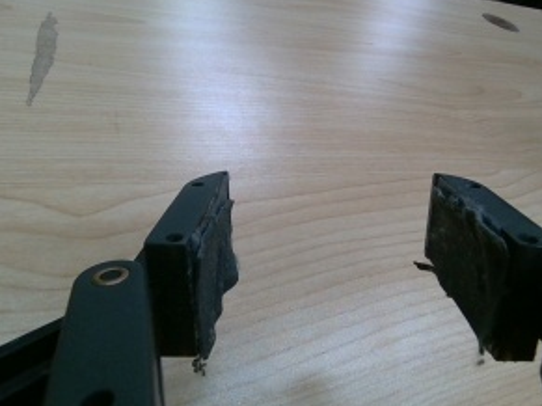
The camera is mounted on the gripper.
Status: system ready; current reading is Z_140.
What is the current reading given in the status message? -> Z_140
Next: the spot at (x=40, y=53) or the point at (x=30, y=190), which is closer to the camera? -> point at (x=30, y=190)
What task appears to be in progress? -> No specific task is evident, as the gripper is open and holds nothing.
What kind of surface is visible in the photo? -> A light wood-grain surface
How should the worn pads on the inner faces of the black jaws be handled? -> They should be handled gently, as their ragged edges could tear further.
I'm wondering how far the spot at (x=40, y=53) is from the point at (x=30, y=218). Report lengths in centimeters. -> 11.0
